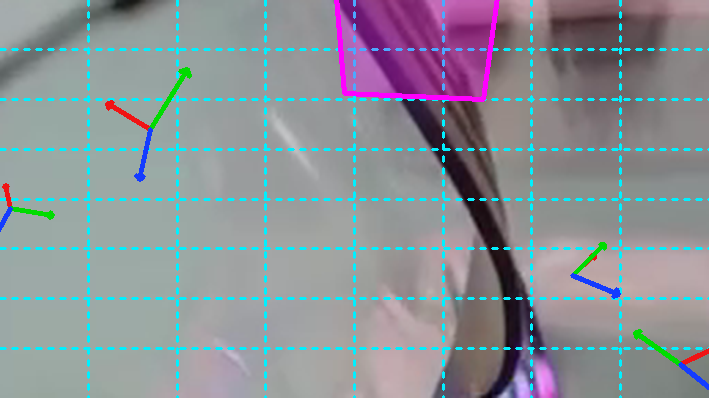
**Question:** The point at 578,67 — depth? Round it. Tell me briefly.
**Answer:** Roughly 32 centimeters from the viewpoint.

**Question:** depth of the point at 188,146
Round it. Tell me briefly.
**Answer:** 37 centimeters.

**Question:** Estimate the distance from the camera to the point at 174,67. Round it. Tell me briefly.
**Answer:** About 40 centimeters.

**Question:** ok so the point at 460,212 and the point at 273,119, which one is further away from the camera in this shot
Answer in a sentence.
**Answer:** The point at 273,119 is the more distant one.

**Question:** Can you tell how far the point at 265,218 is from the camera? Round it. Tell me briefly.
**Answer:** Maybe 34 centimeters.

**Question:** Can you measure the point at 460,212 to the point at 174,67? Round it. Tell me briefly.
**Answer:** 16 centimeters or so.

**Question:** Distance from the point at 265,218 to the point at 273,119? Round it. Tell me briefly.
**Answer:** Roughly 5 centimeters in a straight line.

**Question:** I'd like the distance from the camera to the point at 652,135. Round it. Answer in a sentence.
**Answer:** It's 29 centimeters away.

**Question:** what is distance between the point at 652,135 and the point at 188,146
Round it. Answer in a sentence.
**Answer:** They're about 18 centimeters apart.

